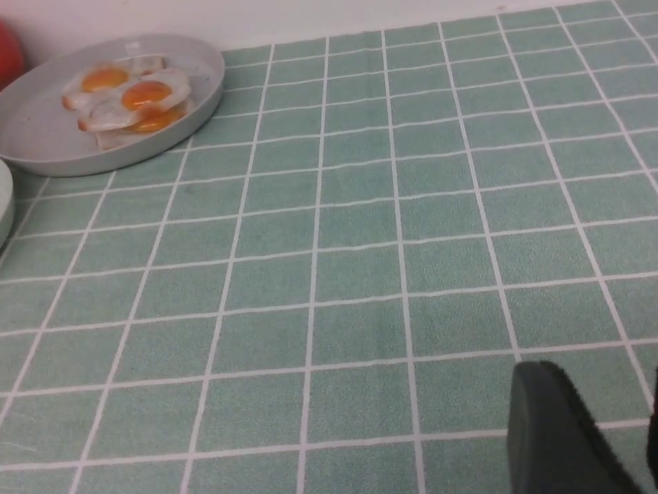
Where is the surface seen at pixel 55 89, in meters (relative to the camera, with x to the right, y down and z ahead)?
(-0.226, -0.130, 0.532)

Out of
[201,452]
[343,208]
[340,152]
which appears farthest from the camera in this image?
[340,152]

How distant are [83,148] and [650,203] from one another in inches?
14.89

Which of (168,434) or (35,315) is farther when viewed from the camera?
(35,315)

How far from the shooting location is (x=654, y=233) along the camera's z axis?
1.043 ft

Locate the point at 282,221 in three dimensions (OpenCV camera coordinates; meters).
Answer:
(-0.028, -0.015, 0.376)

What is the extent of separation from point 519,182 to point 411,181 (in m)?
0.065

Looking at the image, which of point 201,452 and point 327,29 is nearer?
point 201,452

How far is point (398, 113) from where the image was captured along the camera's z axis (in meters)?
0.446

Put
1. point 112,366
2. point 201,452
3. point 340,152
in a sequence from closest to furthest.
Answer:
point 201,452 < point 112,366 < point 340,152

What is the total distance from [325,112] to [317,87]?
0.041 metres

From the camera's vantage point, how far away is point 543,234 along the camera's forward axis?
1.085ft

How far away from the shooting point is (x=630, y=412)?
0.814 ft

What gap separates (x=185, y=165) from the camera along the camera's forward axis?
0.439 metres

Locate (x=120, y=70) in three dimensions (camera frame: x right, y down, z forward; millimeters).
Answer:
(-173, -147, 530)

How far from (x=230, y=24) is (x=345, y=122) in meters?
0.177

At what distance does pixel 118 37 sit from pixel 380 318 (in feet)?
1.295

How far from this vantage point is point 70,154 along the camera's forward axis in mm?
460

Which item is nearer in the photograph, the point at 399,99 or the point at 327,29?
the point at 399,99

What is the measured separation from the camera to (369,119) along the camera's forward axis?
446 mm

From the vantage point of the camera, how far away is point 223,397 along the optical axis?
11.35 inches

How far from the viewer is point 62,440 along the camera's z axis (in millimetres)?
287
